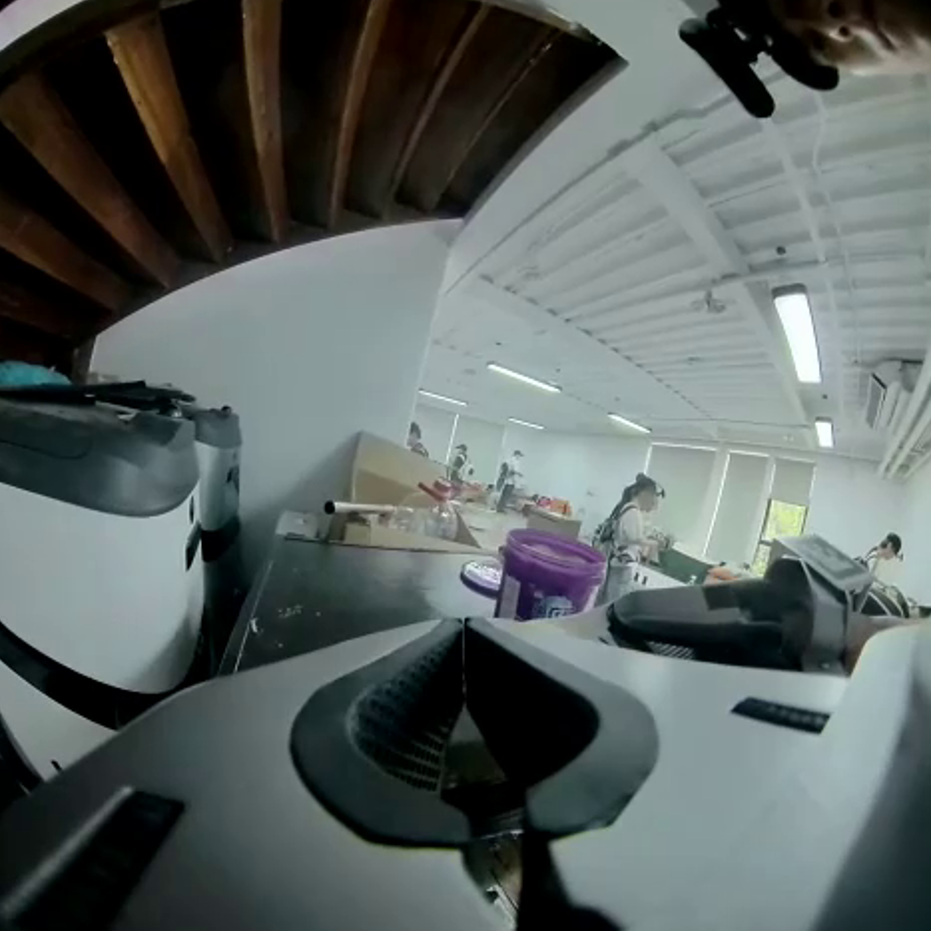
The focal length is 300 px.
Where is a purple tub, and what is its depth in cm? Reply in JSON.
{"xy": [551, 571], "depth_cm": 38.7}
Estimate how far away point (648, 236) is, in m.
1.328
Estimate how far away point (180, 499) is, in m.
0.381
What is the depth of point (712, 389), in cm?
310.6
